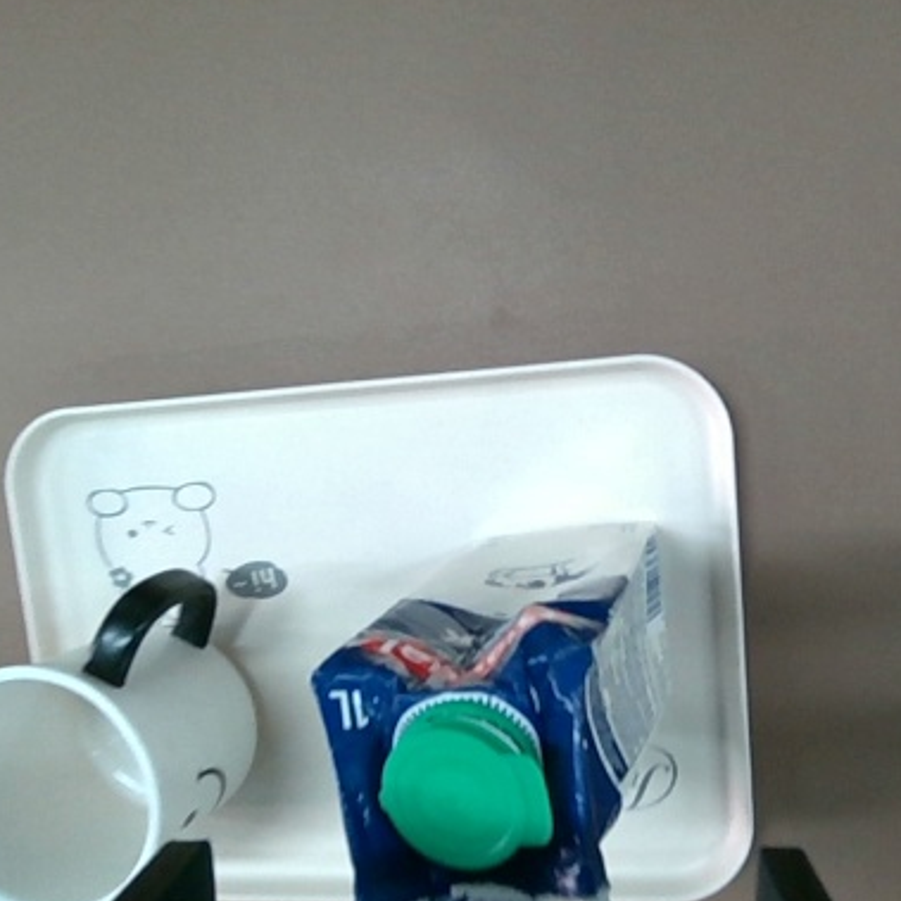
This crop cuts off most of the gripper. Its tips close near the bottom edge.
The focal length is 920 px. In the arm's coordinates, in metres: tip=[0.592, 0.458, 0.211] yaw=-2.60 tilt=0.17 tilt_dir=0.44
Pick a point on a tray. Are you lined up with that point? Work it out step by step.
Tray: at (314, 498)
Spot straight below the gripper: (509, 840)
Gap right in the picture ≈ -0.124 m
Gap up in the picture ≈ 0.055 m
Picture right, in the arm's axes = (cos(yaw), sin(yaw)) = (cos(-2.60), sin(-2.60)) = (-0.857, -0.516)
Picture up, in the arm's axes = (-sin(yaw), cos(yaw)) = (0.516, -0.857)
Move = gap right · picture right + gap up · picture up = -0.124 · (-0.857, -0.516) + 0.055 · (0.516, -0.857) = (0.135, 0.017) m
Target = tip + move = (0.592, 0.458) + (0.135, 0.017) = (0.727, 0.475) m
Distance to move = √(0.135² + 0.017²) = 0.136 m
Lined up (within 0.02 m)? 0.136 ≥ 0.02, so no
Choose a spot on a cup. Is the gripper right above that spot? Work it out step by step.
Cup: at (60, 769)
Spot straight below the gripper: (509, 840)
Gap right in the picture ≈ -0.227 m
Gap up in the picture ≈ -0.056 m (measured in the arm's xy plane; from this camera angle, the point appears above the landing spot)
Picture right, in the arm's axes = (cos(yaw), sin(yaw)) = (cos(-2.60), sin(-2.60)) = (-0.857, -0.516)
Picture up, in the arm's axes = (-sin(yaw), cos(yaw)) = (0.516, -0.857)
Move = gap right · picture right + gap up · picture up = -0.227 · (-0.857, -0.516) + (-0.056) · (0.516, -0.857) = (0.166, 0.165) m
Target = tip + move = (0.592, 0.458) + (0.166, 0.165) = (0.758, 0.623) m
Distance to move = √(0.166² + 0.165²) = 0.234 m
Lined up (within 0.02 m)? 0.234 ≥ 0.02, so no
